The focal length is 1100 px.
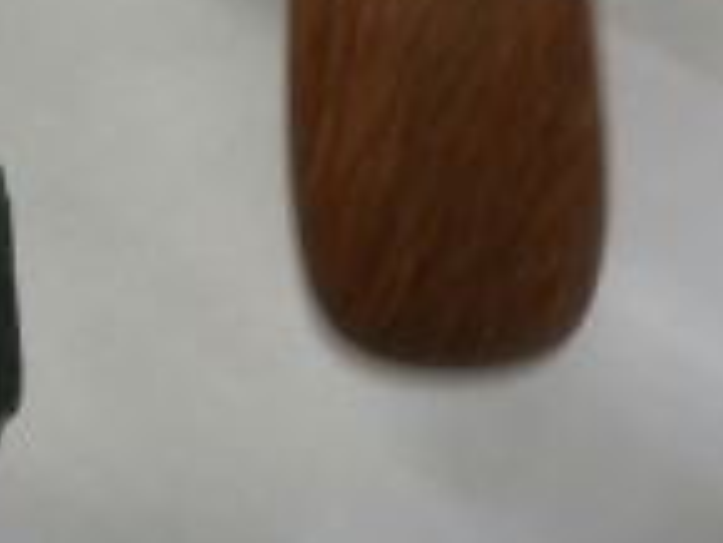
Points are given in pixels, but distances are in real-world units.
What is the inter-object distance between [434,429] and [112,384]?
0.06 m

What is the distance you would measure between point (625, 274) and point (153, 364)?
0.289 ft

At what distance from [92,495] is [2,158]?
77 millimetres

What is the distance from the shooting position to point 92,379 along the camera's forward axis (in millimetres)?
190

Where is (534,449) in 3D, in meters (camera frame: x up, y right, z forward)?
(-0.029, 0.029, 0.185)

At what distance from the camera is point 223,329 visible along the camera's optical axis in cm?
19.7

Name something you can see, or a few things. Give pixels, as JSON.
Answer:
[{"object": "brush handle", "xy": [444, 67]}]

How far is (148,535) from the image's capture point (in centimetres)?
17.5

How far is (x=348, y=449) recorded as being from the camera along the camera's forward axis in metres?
0.18

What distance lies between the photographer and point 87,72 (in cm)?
23.4

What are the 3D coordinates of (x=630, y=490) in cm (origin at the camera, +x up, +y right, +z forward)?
(-3.5, 4.4, 18.1)

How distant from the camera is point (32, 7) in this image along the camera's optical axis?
0.25 metres

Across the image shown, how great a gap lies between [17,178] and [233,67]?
5.2 cm

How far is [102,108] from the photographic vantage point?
228 mm

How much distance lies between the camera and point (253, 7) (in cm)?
24.8
